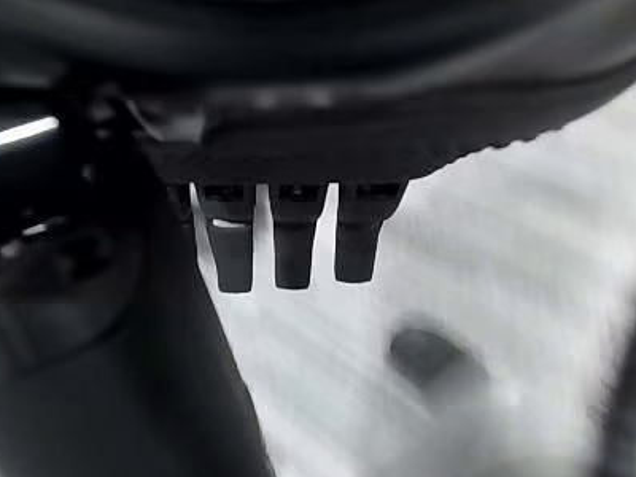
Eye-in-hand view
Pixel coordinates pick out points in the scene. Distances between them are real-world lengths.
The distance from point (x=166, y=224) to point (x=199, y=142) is 1.5 cm.
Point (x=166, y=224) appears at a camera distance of 6.8 cm.
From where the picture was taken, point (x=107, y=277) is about 5.8 cm away.
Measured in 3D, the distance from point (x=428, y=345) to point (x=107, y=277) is 57.5 cm.
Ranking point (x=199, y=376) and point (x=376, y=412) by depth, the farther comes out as point (x=376, y=412).
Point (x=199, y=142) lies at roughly 7.5 cm from the camera.
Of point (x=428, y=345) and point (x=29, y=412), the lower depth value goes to point (x=29, y=412).
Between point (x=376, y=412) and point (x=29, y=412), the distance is 55.6 cm.
